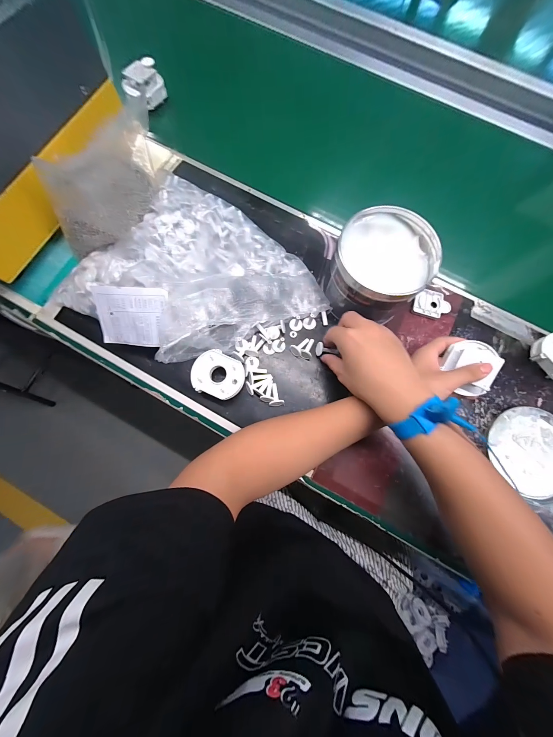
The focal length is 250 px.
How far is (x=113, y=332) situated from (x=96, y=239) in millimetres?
140

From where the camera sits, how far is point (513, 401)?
36.4 centimetres

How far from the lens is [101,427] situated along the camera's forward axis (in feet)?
3.72

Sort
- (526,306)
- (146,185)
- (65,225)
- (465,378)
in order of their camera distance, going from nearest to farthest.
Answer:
(465,378), (65,225), (146,185), (526,306)

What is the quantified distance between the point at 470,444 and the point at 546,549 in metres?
0.10

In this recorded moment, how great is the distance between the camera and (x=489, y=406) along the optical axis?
1.189 ft

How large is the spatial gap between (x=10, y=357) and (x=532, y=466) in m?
1.76

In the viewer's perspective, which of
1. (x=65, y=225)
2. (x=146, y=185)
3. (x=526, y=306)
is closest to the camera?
(x=65, y=225)

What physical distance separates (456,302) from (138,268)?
485 millimetres

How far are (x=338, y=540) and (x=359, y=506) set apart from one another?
0.633ft

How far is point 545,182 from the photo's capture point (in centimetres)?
54.2

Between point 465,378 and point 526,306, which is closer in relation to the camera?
point 465,378

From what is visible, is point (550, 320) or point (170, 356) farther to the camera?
point (550, 320)

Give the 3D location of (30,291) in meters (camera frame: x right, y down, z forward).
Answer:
(-0.394, -0.123, 0.394)

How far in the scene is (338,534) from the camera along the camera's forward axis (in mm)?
487

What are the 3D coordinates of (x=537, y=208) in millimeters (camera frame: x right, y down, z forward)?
(636, -389, 600)

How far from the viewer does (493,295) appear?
2.878ft

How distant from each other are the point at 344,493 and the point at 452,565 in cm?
14.3

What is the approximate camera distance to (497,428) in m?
0.35

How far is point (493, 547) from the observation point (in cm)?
22.7

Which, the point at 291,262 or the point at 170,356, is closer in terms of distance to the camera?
the point at 170,356

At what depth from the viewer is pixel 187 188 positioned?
1.304 feet

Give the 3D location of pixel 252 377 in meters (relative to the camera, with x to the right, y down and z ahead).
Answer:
(-0.034, 0.013, 0.352)
